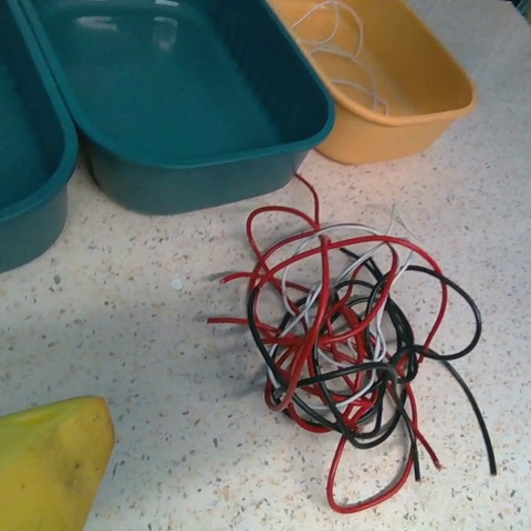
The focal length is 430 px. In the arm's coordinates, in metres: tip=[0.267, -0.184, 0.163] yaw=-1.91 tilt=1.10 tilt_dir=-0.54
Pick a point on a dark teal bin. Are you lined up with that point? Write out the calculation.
Dark teal bin: at (198, 104)
Spot straight below the gripper: (208, 493)
Error right in the picture: about -0.051 m
Error up in the picture: about 0.267 m
Picture right, in the arm's axes = (cos(yaw), sin(yaw)) = (cos(-1.91), sin(-1.91)) = (-0.333, -0.943)
Picture up, in the arm's axes = (-sin(yaw), cos(yaw)) = (0.943, -0.333)
Move = error right * picture right + error up * picture up = -0.051 * (-0.333, -0.943) + 0.267 * (0.943, -0.333) = (0.269, -0.041) m
Goal = tip + move = (0.267, -0.184) + (0.269, -0.041) = (0.536, -0.225) m
Distance to move = sqrt(0.269^2 + (-0.041)^2) = 0.272 m
Lined up (within 0.02 m)? 0.272 >= 0.02, so no
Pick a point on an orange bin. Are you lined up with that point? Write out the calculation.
Orange bin: at (404, 89)
Spot straight below the gripper: (208, 493)
Error right in the picture: about 0.137 m
Error up in the picture: about 0.370 m
Picture right, in the arm's axes = (cos(yaw), sin(yaw)) = (cos(-1.91), sin(-1.91)) = (-0.333, -0.943)
Picture up, in the arm's axes = (-sin(yaw), cos(yaw)) = (0.943, -0.333)
Move = error right * picture right + error up * picture up = 0.137 * (-0.333, -0.943) + 0.370 * (0.943, -0.333) = (0.303, -0.252) m
Goal = tip + move = (0.267, -0.184) + (0.303, -0.252) = (0.570, -0.436) m
Distance to move = sqrt(0.303^2 + (-0.252)^2) = 0.394 m
Lined up (within 0.02 m)? 0.394 >= 0.02, so no
